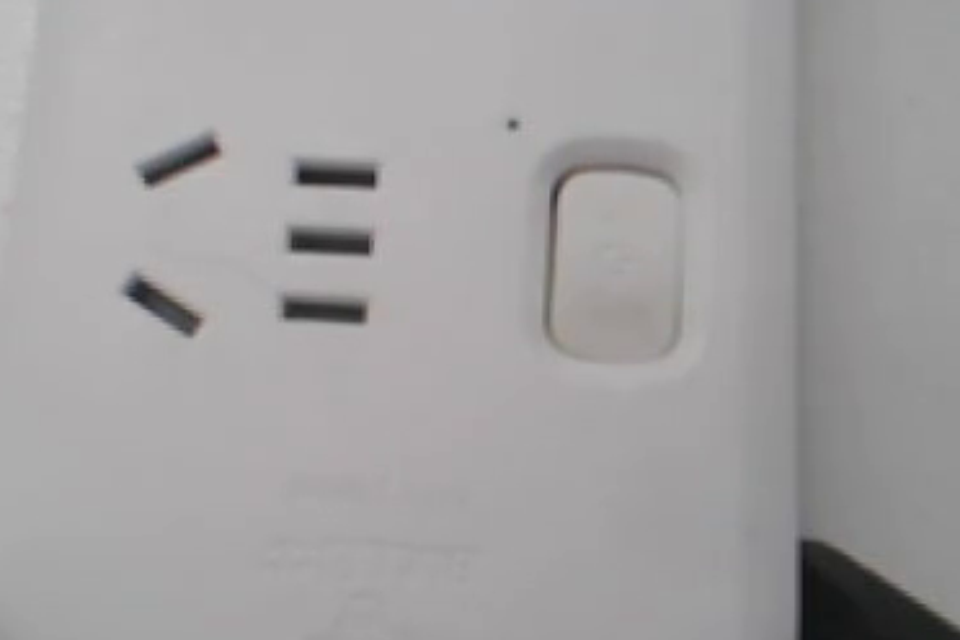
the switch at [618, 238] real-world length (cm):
1.7
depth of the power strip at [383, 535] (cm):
10.2
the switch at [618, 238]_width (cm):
1.1
